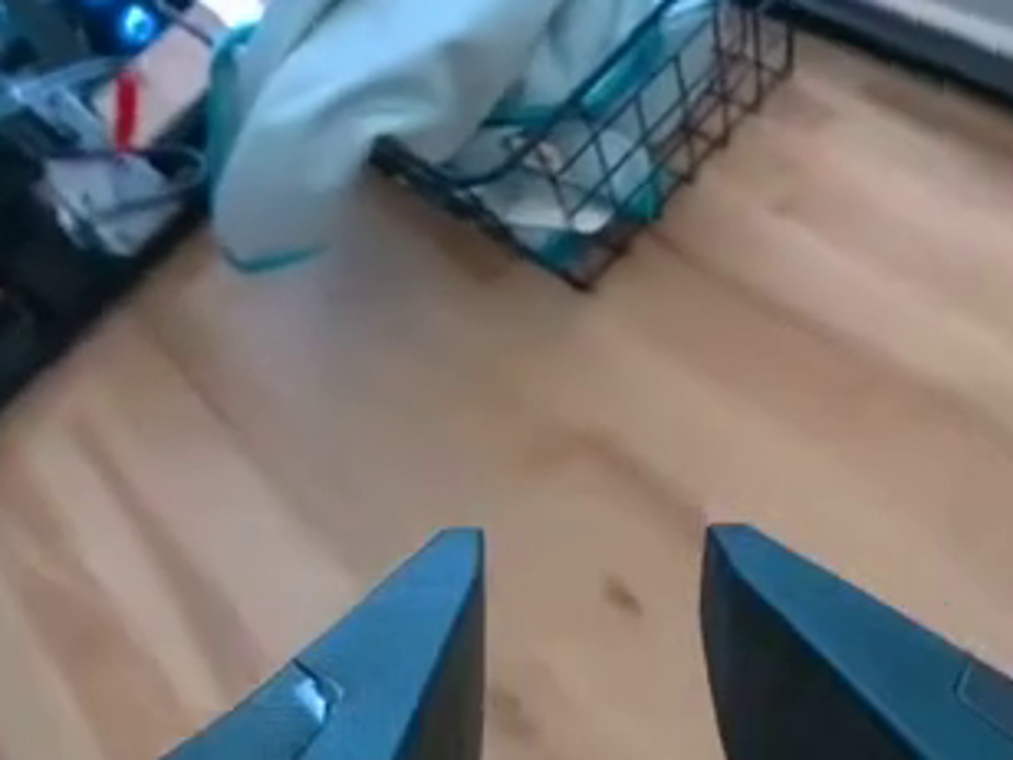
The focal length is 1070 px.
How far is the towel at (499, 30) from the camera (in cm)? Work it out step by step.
Physical size ≈ 22.6 cm
Edge pixels: (216, 57), (708, 11)
Apparent size = √((708 - 216)² + (57 - 11)²) = 494 px
Distance = focal length · physical size / apparent size = 1070 · 22.6 / 494 = 49.0 cm
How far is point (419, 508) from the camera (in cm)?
49.2
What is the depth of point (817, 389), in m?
0.449
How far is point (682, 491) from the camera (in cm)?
44.8
